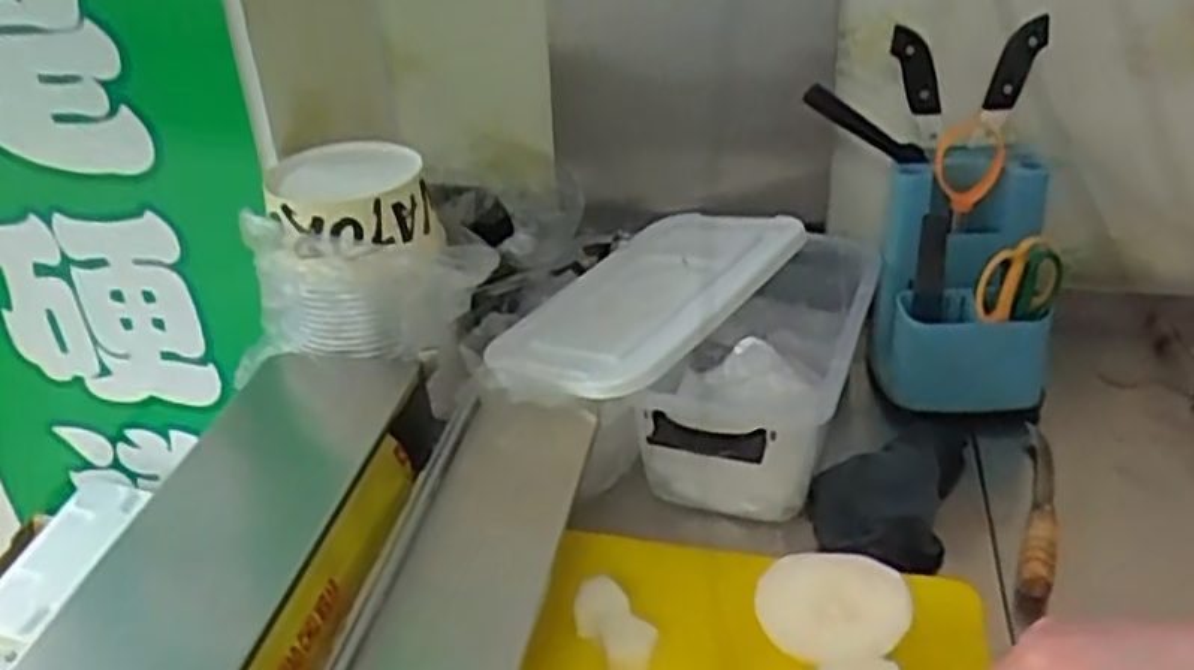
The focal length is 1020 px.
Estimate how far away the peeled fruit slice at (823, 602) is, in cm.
65.8
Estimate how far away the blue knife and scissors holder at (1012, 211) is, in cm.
83.0
